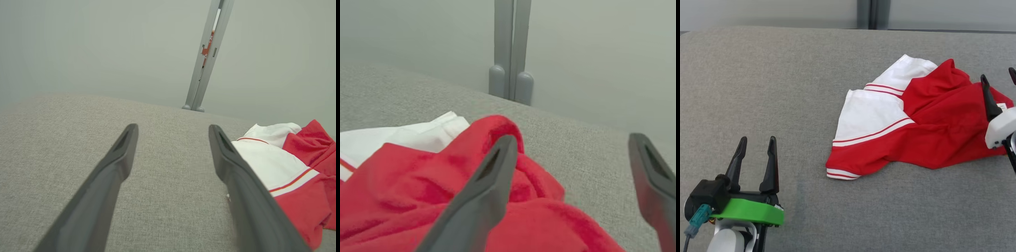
Camera distance of the spot at [377, 17]? Answer in a sentence.
=> It's about 0.716 m away.
Relative to the spot at [439, 229], how far back does the spot at [384, 2] sit? Answer in a sentence.
=> The spot at [384, 2] sits 0.612 m further back.
Distance of the spot at [342, 63] from the lens? Tell me briefly.
=> 0.396 m or so.
Depth of the spot at [534, 84] from the viewer? Tell me briefly.
=> 0.665 m.
